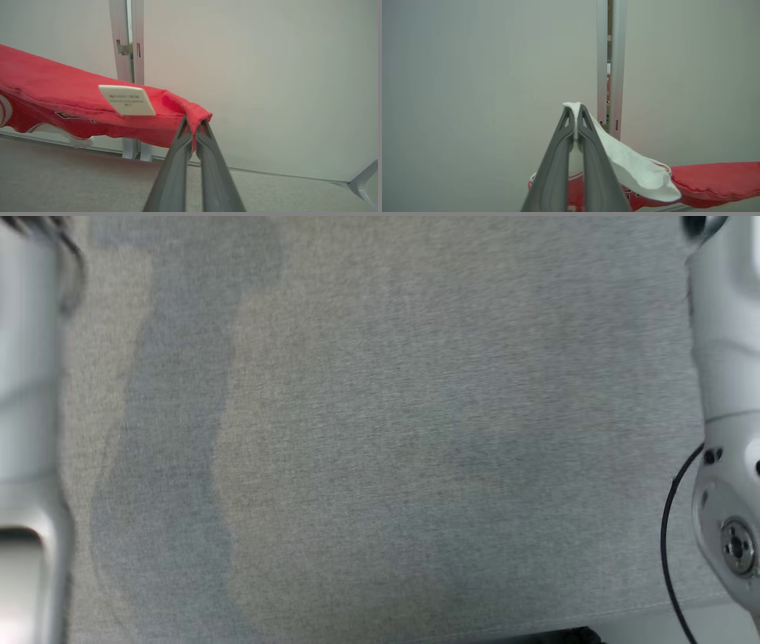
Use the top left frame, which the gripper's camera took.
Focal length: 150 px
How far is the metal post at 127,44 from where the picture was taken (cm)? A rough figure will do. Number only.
39
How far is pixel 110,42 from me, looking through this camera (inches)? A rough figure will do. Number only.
15
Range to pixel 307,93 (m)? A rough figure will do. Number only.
0.42
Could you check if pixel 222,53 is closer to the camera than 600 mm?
Yes
